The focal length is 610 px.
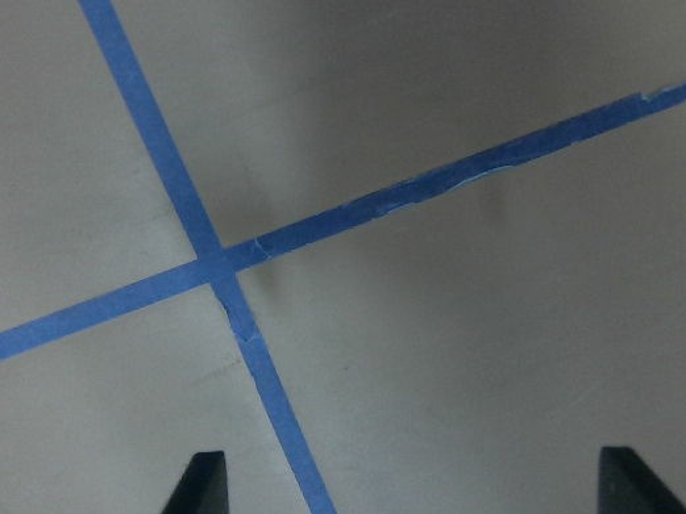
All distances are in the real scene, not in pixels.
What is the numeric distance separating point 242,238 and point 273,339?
0.042 m

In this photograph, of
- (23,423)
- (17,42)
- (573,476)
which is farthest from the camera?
(573,476)

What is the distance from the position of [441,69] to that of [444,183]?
4.2 cm

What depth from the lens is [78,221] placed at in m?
0.224

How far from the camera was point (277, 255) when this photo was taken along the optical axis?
233mm

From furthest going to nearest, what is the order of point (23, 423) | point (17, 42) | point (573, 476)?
point (573, 476)
point (23, 423)
point (17, 42)

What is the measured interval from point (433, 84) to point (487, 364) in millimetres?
114

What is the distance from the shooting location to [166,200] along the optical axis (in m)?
0.225

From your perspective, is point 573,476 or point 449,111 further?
point 573,476

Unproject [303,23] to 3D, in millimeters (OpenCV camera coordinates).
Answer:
(-14, -82, 214)

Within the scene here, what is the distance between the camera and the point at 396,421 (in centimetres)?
25.3

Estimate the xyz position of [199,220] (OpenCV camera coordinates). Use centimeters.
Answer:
(-5.3, -1.4, 22.7)

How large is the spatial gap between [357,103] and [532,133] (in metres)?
0.068

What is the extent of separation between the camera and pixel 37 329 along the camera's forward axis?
23.2 cm

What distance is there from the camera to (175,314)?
23.5 cm

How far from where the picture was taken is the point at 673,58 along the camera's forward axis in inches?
8.91

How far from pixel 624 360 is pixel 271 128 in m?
0.174

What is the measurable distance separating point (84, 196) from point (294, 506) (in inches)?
5.92

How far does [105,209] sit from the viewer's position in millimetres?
224

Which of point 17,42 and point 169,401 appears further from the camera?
point 169,401

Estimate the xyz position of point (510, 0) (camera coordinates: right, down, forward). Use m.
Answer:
(0.060, -0.093, 0.217)

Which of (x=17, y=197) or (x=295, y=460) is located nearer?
(x=17, y=197)

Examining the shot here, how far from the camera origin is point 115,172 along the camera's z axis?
22.1cm
